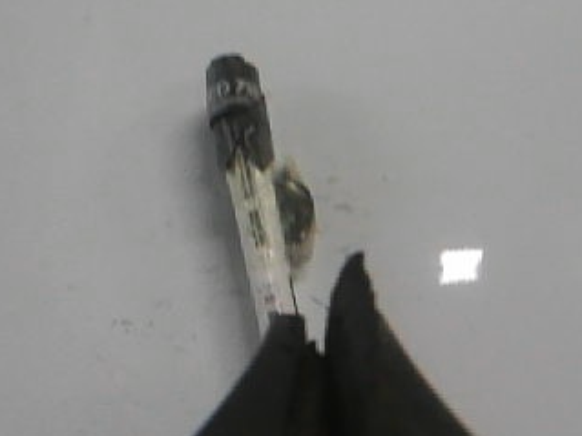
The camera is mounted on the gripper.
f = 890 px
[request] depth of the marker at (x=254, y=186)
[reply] 31.6cm
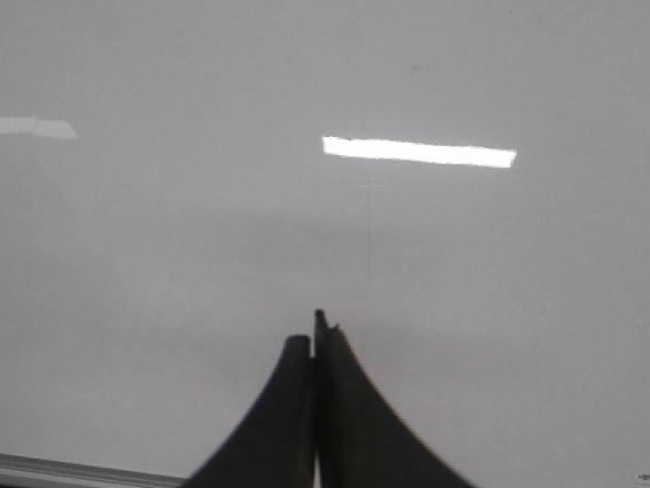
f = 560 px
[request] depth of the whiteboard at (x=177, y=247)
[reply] 31.8cm
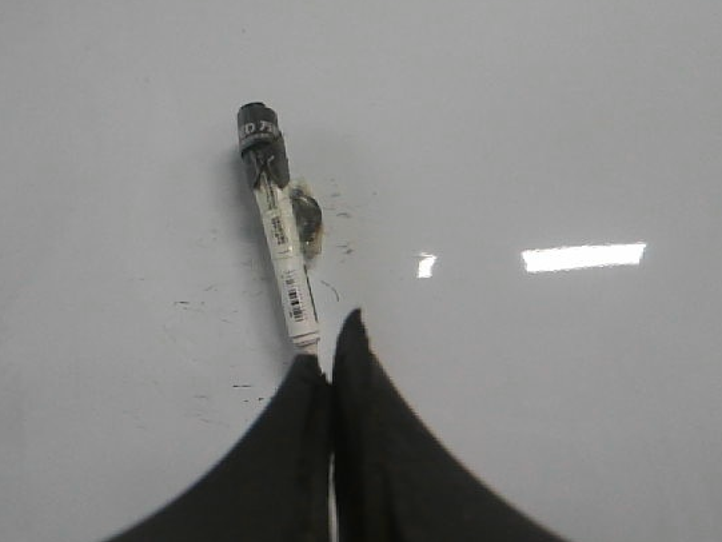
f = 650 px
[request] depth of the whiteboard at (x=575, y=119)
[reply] 33.1cm
